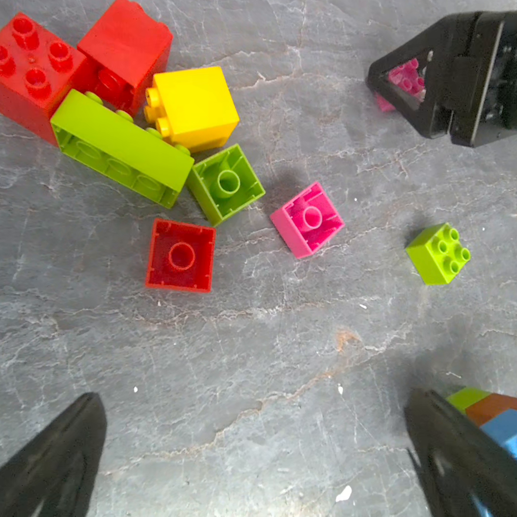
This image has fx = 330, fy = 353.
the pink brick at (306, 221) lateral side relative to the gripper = Right
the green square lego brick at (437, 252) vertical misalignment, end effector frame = Down by 34 millimeters
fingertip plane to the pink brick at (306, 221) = 125 millimeters
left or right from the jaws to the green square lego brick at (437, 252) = Right
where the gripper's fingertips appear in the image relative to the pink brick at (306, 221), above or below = Below
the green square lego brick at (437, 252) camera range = 234 millimeters
